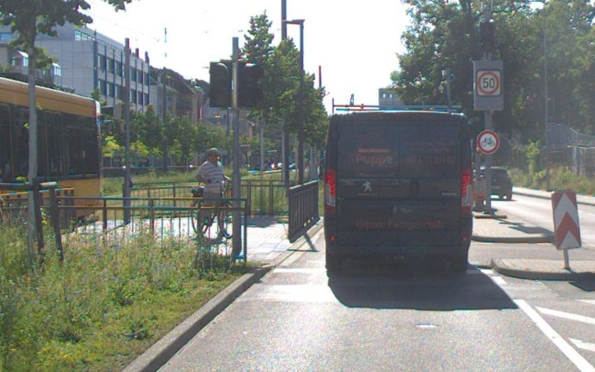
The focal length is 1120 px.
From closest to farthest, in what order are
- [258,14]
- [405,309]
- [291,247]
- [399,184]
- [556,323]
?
[556,323], [405,309], [399,184], [291,247], [258,14]

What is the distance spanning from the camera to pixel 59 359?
322 inches

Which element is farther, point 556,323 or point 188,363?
point 556,323

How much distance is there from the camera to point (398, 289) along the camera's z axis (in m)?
13.4

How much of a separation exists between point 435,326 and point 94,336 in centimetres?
321

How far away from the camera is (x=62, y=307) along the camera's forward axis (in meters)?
10.1

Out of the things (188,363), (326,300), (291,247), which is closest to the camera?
(188,363)

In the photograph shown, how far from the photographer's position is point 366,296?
12.9m

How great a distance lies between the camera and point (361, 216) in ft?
47.9

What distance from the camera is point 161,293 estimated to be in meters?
12.5

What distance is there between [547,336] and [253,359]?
274 centimetres

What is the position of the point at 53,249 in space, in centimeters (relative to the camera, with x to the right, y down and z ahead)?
(-310, 77, 1467)

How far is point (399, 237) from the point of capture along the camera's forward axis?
1455 centimetres

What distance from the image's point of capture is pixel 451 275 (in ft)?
49.3

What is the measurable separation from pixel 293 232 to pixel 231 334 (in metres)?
12.5

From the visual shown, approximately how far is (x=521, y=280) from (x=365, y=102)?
13.0ft

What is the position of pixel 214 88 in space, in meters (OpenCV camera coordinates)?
(-1.38, -1.57, 19.11)

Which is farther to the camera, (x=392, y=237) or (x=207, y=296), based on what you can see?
(x=392, y=237)

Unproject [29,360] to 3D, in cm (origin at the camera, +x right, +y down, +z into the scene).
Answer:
(-181, 113, 785)

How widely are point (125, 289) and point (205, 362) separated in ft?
10.5

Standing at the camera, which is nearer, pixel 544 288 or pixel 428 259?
pixel 544 288

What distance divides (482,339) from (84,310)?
11.5 ft

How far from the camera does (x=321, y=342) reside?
31.5 ft
